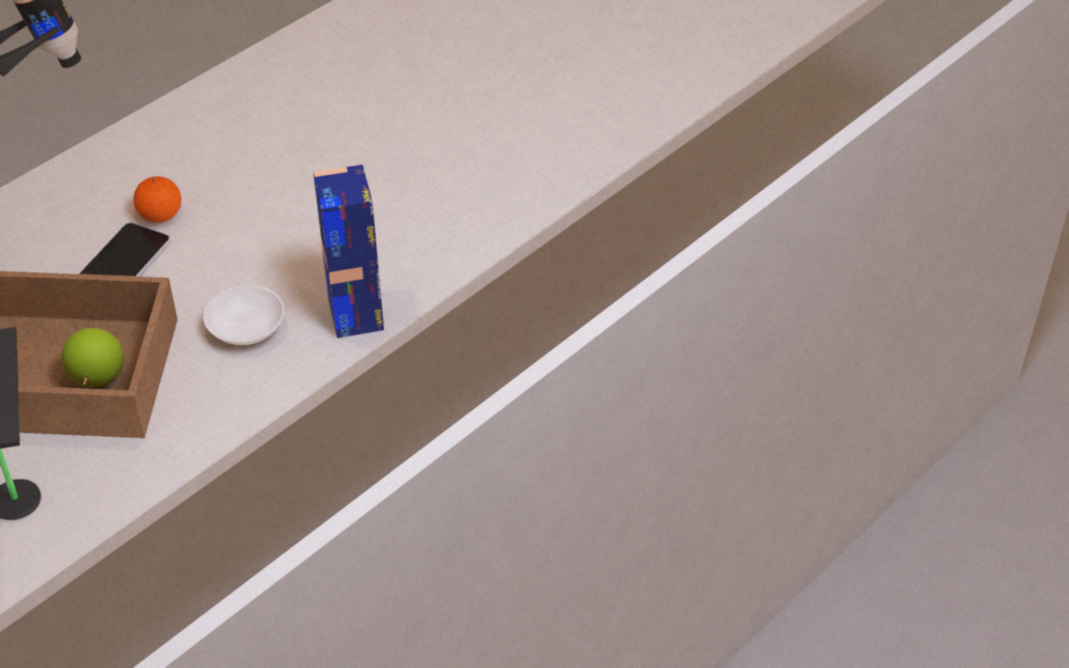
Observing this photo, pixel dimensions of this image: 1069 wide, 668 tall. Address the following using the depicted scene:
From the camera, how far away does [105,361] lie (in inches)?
83.47

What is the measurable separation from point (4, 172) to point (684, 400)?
196.0cm

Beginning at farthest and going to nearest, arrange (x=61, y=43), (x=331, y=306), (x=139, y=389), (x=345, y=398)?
(x=345, y=398)
(x=61, y=43)
(x=331, y=306)
(x=139, y=389)

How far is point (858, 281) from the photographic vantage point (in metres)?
2.348

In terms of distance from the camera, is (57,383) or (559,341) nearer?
(57,383)

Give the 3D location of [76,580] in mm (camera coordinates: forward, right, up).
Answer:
(2869, -747, -402)

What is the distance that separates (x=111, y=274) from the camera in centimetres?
229.6

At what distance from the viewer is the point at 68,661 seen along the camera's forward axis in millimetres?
2761

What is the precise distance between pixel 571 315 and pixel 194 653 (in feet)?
5.747

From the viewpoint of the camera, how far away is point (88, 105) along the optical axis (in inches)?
146.68

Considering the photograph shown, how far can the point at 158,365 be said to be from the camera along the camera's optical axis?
7.088ft

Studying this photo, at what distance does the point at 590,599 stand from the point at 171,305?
64.5 cm

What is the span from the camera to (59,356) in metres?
2.201

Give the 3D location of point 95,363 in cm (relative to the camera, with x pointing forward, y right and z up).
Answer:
(211.5, -52.8, -3.6)

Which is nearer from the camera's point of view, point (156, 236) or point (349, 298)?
point (349, 298)

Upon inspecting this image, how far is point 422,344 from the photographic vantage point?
10.625ft

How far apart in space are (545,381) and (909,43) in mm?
2294
